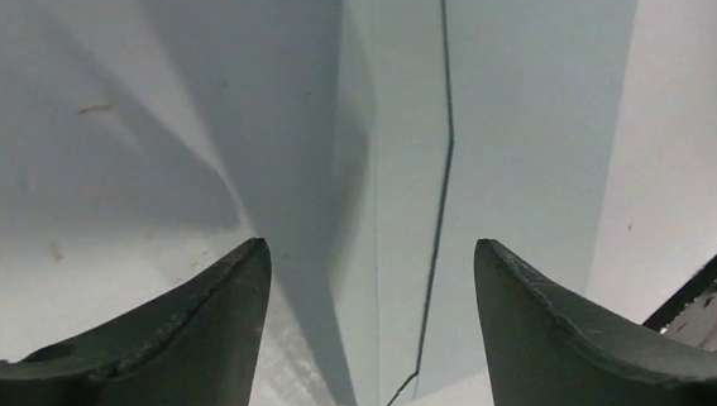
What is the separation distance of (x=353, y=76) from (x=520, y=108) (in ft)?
0.222

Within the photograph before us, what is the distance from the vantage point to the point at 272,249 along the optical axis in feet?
0.545

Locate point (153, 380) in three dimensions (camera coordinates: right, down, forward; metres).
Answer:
(-0.028, 0.024, 0.077)

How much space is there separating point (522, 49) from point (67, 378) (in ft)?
0.540

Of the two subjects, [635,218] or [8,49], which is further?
[635,218]

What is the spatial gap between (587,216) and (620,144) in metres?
0.033

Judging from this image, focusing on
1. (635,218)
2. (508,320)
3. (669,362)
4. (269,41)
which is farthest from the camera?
(635,218)

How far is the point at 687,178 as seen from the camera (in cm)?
25.6

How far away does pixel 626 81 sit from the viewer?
0.687 feet

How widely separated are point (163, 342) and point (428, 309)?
0.453 feet

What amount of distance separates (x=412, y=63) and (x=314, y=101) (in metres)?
0.033

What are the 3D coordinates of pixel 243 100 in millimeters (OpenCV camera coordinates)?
(-30, -27, 144)

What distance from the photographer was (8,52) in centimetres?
11.7

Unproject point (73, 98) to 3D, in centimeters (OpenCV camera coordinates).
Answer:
(-6.6, -2.4, 12.6)

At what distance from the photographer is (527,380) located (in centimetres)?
10.1

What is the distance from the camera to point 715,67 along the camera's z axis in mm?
233

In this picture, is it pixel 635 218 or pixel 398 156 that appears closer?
pixel 398 156

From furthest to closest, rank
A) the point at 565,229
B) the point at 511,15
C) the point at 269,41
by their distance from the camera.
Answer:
the point at 565,229 > the point at 511,15 > the point at 269,41

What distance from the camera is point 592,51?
0.639 feet

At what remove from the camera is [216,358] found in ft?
0.346

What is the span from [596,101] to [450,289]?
92mm

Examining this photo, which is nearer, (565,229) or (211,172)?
(211,172)

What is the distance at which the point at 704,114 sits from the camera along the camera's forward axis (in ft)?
0.795
